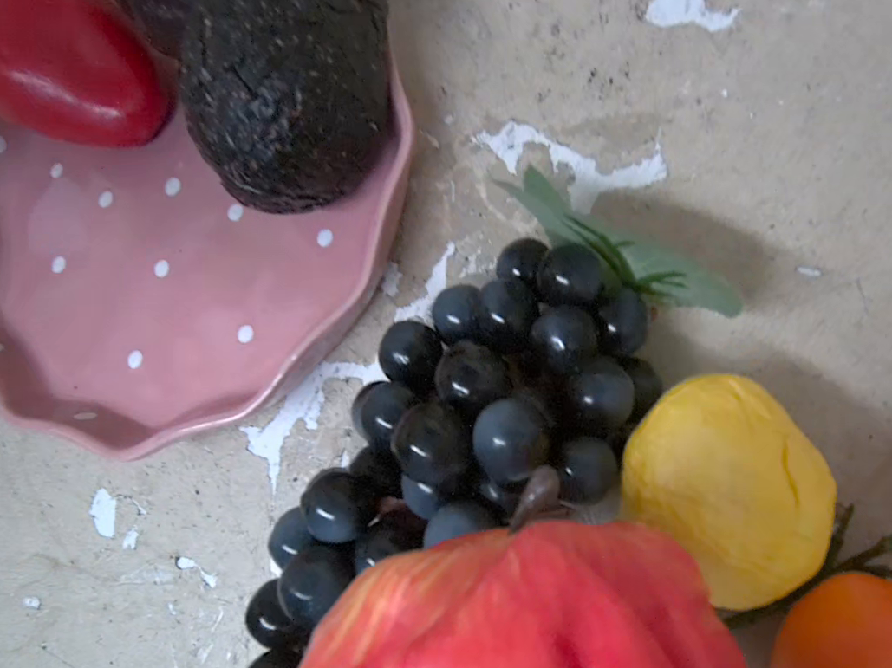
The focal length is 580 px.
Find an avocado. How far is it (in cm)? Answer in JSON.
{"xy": [283, 90], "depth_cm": 15.9}
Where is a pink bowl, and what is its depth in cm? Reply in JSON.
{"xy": [139, 303], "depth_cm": 22.0}
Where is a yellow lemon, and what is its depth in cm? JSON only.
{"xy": [728, 480], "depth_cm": 13.0}
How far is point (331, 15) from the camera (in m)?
0.17
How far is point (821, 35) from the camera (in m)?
0.19
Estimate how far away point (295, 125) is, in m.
0.16
